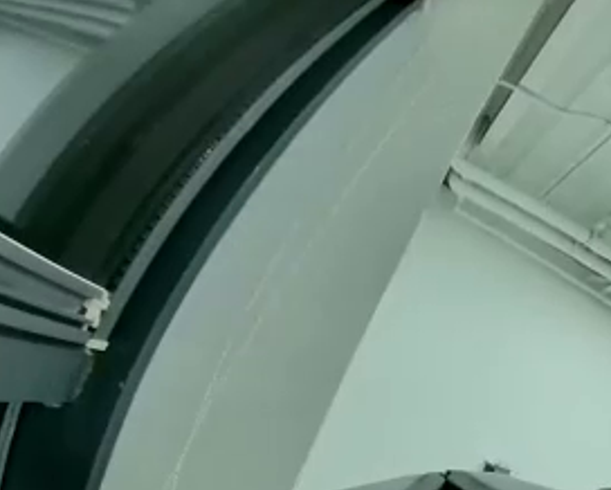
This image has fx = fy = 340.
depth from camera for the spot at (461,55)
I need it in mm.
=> 607 millimeters
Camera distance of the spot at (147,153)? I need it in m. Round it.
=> 0.41 meters
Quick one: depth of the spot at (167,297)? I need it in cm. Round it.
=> 42 centimeters
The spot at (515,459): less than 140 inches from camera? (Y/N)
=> Y
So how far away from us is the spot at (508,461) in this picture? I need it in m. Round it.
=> 1.40 meters
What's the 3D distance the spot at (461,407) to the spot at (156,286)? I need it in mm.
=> 1744 millimeters
